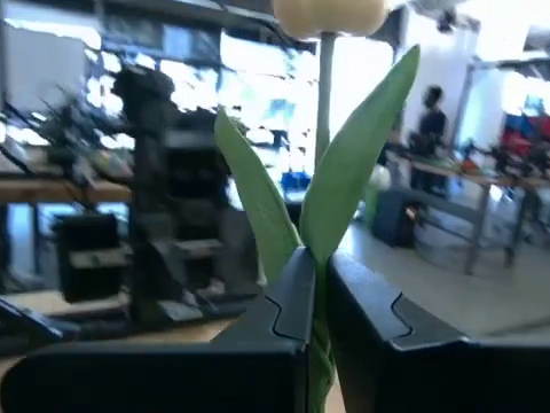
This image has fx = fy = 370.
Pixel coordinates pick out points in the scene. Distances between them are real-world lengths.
Measured point to point, the spot at pixel x=8, y=153 and the spot at pixel x=14, y=192 are 0.30 m apart.
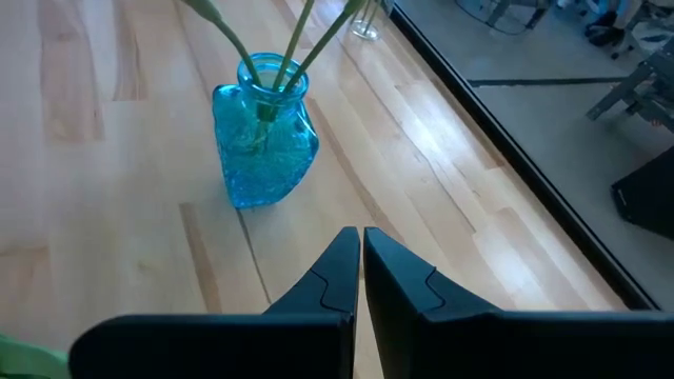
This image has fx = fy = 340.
Measured point to point, the spot at pixel x=491, y=30 and the spot at pixel x=592, y=47 are 1.31 m apart.
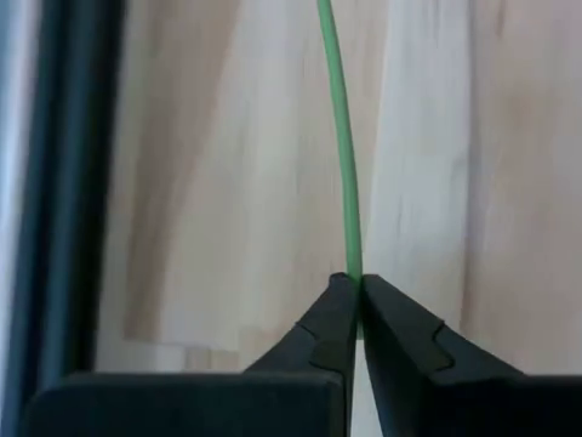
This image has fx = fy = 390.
Measured point to point, the spot at pixel x=420, y=335 and the spot at pixel x=24, y=52 are 0.14 m apart.
